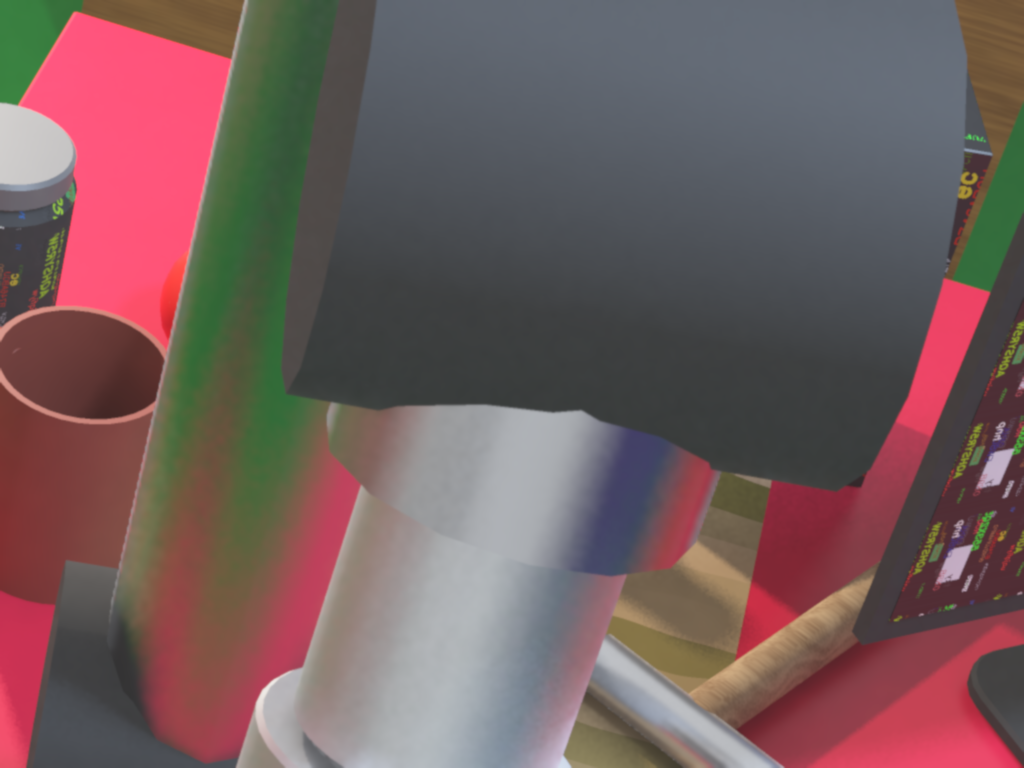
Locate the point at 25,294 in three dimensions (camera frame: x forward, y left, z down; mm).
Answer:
(1471, 220, -41)

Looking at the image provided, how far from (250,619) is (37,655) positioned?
314mm

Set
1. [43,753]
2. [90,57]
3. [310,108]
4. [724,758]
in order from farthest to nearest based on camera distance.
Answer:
[90,57] > [724,758] > [43,753] > [310,108]

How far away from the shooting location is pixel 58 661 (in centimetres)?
115.1

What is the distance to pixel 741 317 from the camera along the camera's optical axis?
634mm

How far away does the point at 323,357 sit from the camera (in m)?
0.642

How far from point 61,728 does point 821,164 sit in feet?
1.920

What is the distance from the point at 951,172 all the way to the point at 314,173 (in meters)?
0.142

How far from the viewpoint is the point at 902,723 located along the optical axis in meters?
1.489

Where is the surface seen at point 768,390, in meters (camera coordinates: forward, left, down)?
(0.644, -0.051, 0.001)

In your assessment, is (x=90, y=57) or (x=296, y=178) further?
(x=90, y=57)

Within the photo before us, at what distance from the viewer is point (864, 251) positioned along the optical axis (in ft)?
2.071

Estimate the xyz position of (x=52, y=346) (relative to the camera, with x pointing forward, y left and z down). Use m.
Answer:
(1.422, 0.201, -0.016)

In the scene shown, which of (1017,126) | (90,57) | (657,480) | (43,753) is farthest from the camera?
(1017,126)

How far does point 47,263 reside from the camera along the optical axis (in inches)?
57.82

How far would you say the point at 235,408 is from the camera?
1.041 metres

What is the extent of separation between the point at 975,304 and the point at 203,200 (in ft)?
2.696

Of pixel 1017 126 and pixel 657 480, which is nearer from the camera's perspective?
pixel 657 480

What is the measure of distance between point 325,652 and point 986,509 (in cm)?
62.0

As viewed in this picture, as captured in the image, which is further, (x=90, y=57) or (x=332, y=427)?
(x=90, y=57)

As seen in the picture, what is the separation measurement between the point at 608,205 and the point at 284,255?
0.381m

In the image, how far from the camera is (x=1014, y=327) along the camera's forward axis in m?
1.208

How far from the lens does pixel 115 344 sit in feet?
4.664
